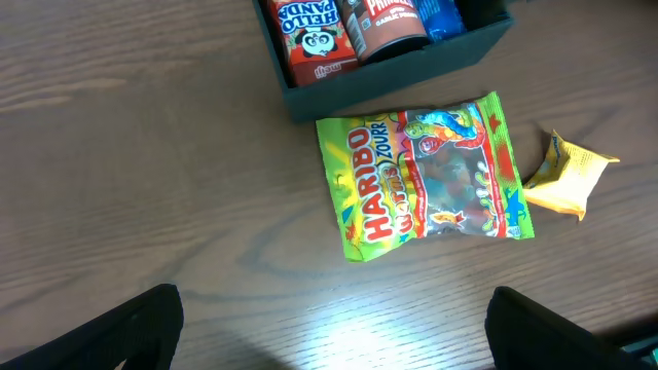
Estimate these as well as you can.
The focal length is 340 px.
Operator: Tell me the end-effector-frame translation to the red snack packet seen at column 321, row 54. Measure in inches. Round it. Reply in plain English.
Robot: The move is 0 inches to the left, 2 inches up and 10 inches forward.
